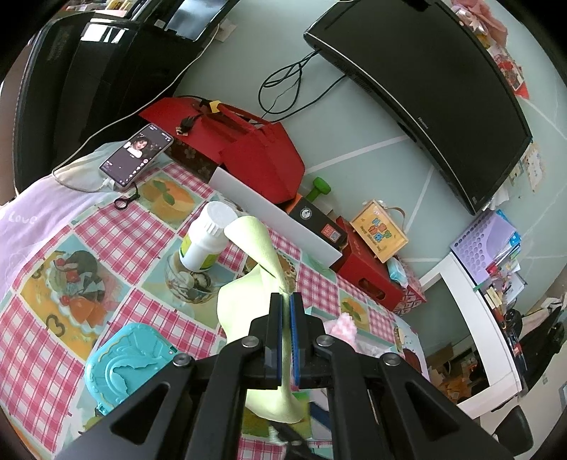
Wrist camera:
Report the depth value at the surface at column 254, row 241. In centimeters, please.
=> about 13.4 cm
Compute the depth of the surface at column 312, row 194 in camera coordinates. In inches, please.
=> about 30.9 in
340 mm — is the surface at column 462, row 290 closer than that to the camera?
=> no
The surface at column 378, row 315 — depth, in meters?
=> about 0.564 m
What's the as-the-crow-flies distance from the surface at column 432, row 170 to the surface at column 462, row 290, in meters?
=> about 0.519 m
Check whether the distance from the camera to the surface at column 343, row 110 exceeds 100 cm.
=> no
